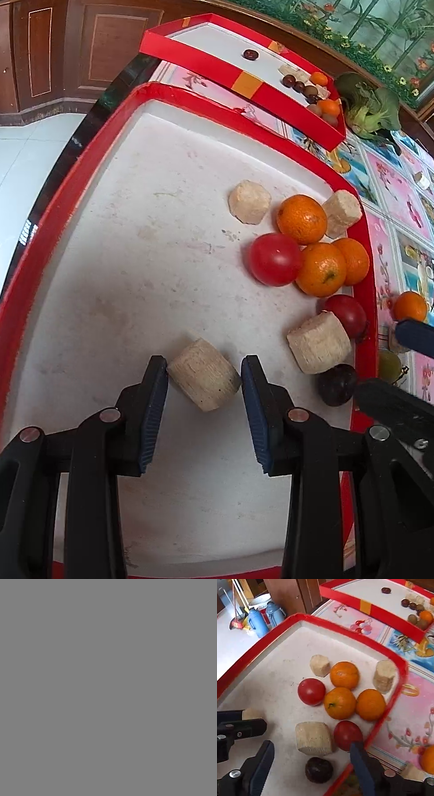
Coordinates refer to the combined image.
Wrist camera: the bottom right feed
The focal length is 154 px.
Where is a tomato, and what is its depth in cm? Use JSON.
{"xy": [347, 735], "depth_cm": 14.6}
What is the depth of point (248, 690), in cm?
21.6
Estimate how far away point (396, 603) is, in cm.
26.9
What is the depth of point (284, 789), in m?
0.152
